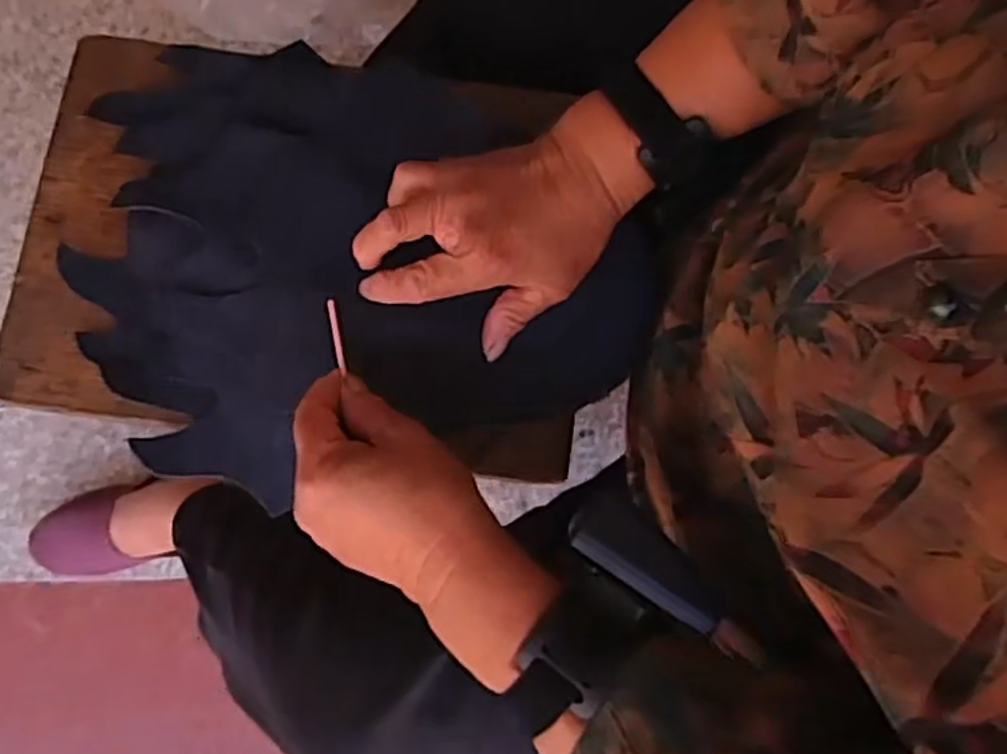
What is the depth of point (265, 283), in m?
0.44
